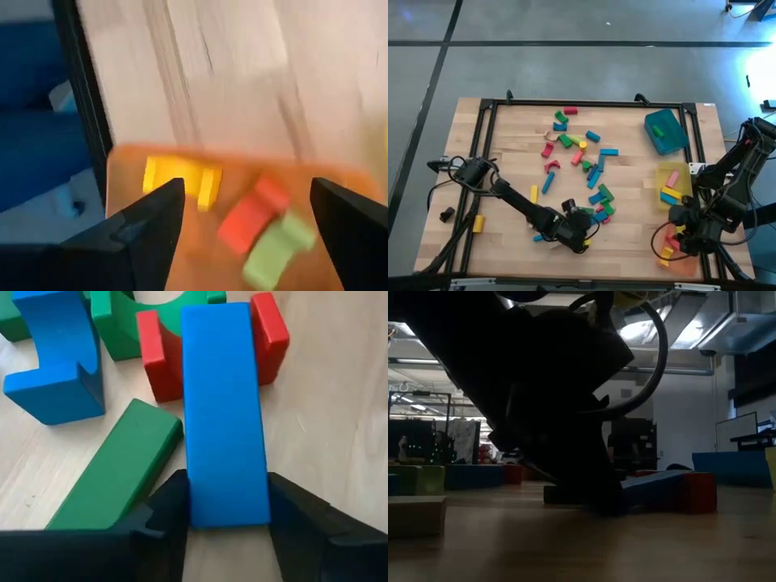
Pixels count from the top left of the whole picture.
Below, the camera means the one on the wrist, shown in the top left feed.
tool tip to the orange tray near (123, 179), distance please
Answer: 5.3 inches
